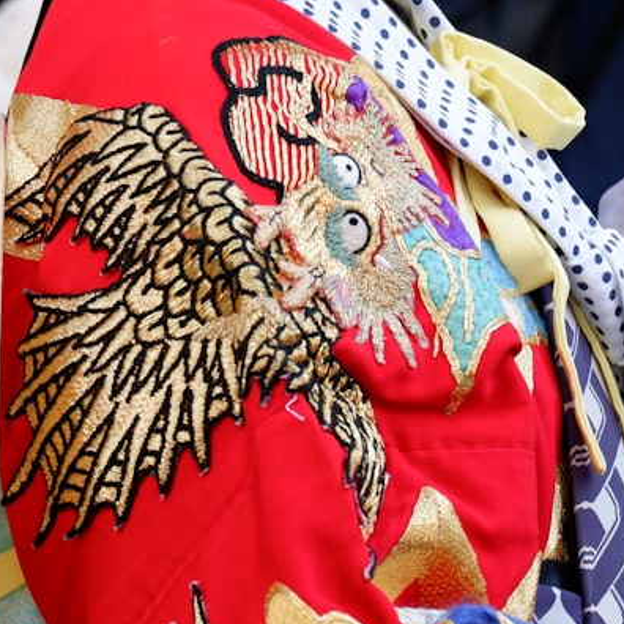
distance from the spot at pixel (74,615) to the yellow ribbon at (509,221) = 26 cm
the spot at pixel (35,500) depth (from camera) = 129 cm
direct distance the spot at pixel (35,500)–the spot at pixel (580,471) = 24 cm
camera-to-yellow ribbon at (509,221) distance = 134 cm
the spot at pixel (118,380) camera depth = 126 cm
lens-to-spot at pixel (74,615) distance = 129 cm
